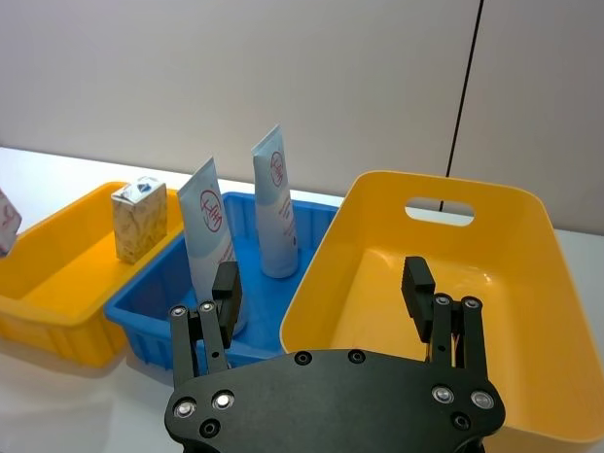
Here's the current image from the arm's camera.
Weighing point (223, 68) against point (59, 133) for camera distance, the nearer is point (223, 68).
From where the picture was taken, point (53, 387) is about 345 millimetres away.
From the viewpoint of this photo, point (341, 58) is 502 millimetres away.
